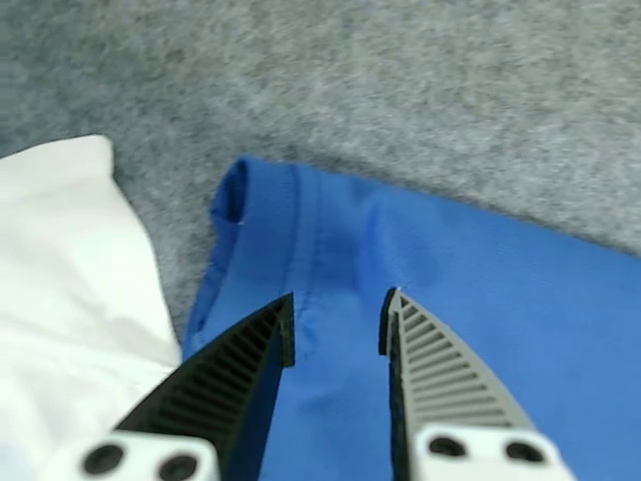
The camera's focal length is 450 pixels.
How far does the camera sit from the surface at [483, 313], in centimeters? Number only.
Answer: 16.4
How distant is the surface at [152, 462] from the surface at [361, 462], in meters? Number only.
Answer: 0.121
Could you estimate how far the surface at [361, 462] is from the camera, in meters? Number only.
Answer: 0.171
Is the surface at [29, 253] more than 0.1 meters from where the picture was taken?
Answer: Yep
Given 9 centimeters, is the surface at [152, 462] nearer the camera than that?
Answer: Yep
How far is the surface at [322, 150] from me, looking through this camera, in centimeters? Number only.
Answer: 16.7
